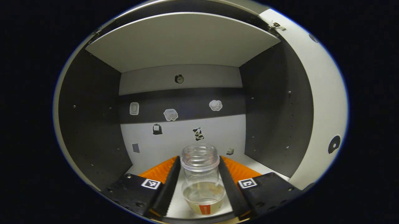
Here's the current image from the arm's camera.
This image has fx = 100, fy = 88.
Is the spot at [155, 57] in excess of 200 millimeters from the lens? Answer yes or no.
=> Yes.
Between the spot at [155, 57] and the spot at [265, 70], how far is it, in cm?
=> 33.6 centimeters.
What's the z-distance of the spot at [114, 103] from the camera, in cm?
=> 24.9 centimeters.
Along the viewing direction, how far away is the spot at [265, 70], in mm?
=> 222 millimeters.
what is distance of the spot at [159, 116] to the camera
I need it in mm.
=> 306 millimeters.
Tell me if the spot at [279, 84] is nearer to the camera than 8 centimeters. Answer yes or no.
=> No.
